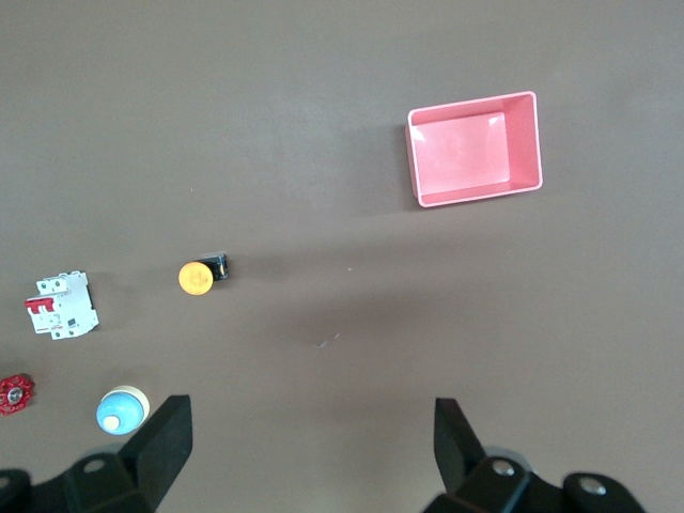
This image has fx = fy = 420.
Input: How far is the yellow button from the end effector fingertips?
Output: roughly 35.6 centimeters
